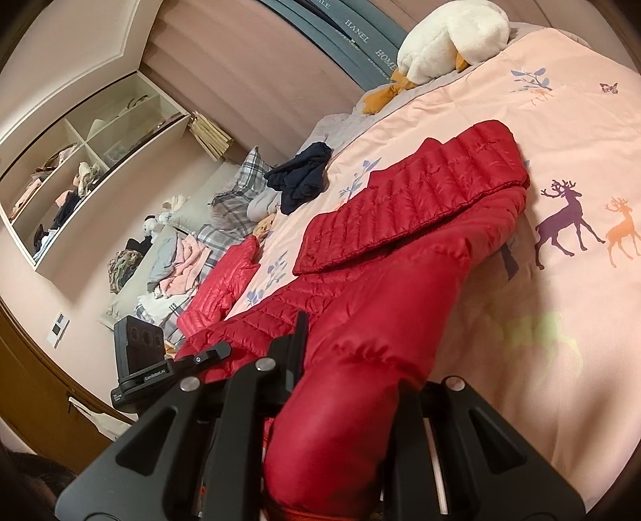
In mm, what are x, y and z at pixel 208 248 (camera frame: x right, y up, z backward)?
(-559, 29, -1129)

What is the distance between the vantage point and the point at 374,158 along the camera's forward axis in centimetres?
72.3

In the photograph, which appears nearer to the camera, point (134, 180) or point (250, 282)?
point (250, 282)

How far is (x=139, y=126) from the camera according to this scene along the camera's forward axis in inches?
52.99

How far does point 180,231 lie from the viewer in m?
1.426

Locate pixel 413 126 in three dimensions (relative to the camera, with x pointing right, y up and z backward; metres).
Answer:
(0.274, 0.383, -0.630)

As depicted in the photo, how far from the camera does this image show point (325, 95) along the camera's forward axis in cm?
132.5

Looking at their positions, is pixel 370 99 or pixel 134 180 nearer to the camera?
pixel 370 99

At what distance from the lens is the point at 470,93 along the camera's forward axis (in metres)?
0.469

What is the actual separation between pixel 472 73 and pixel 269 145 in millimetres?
1560

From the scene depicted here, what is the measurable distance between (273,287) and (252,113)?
4.826 feet

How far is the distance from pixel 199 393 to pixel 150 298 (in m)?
1.207

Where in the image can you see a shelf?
(79, 160)

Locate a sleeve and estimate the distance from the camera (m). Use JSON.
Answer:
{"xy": [341, 400], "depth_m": 0.062}

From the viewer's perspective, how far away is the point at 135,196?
1394 millimetres

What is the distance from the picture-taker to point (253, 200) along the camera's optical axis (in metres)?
1.240

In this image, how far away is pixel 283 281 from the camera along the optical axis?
2.095 feet

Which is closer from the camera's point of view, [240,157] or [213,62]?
[213,62]

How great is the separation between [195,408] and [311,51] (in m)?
1.610
